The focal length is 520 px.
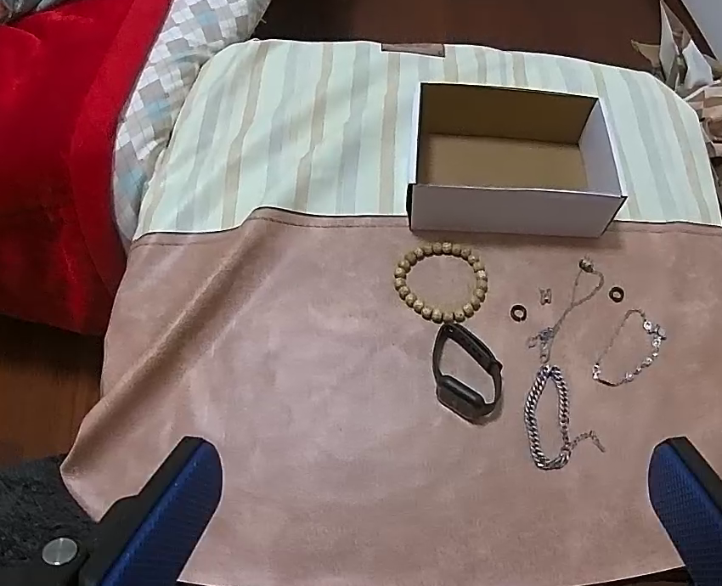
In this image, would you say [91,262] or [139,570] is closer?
[139,570]

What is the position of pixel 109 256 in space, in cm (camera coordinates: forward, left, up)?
(53.6, 28.3, 4.0)

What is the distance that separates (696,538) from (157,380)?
40.3 centimetres

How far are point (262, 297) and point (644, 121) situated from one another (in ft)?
1.452

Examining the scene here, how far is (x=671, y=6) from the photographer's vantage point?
4.013 feet

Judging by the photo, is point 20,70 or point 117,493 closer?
point 117,493

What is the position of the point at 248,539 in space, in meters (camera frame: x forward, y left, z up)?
(0.358, 0.090, -0.185)

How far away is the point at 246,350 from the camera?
419 millimetres

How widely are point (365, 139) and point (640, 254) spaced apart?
0.286m

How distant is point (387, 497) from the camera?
36.6 cm

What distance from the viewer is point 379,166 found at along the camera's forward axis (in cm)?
48.6

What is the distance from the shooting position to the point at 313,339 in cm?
42.1

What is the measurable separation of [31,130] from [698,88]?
43.71 inches

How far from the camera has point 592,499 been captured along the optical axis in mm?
350

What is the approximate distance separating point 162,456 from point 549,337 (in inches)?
13.07

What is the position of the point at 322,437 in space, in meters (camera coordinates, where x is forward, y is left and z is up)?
(0.388, 0.031, -0.110)

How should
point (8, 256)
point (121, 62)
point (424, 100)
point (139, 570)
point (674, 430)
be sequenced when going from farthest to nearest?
1. point (8, 256)
2. point (121, 62)
3. point (424, 100)
4. point (674, 430)
5. point (139, 570)

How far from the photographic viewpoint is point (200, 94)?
1.770ft

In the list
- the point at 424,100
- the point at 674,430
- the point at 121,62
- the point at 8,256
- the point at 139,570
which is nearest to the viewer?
the point at 139,570

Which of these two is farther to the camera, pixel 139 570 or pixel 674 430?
pixel 674 430

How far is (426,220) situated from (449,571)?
286 millimetres

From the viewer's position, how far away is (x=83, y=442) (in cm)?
37.7

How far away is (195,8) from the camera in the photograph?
0.599 m
